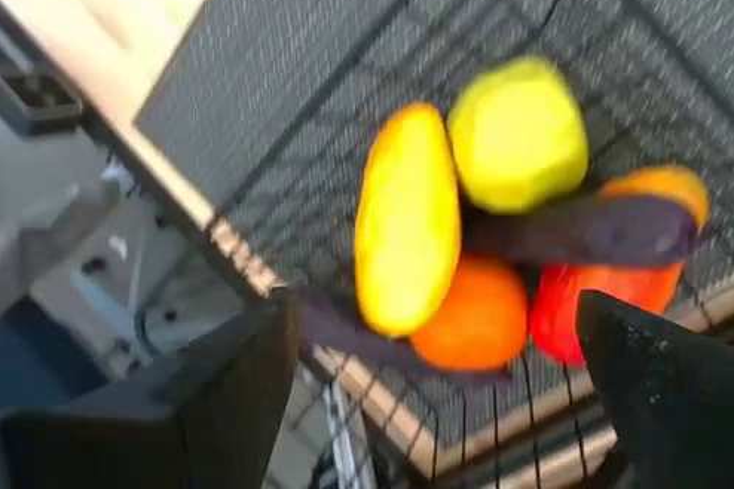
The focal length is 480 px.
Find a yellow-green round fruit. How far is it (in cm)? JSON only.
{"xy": [517, 133], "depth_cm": 22.5}
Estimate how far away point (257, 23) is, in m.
0.319
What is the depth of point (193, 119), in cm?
35.6
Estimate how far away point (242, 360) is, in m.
0.075
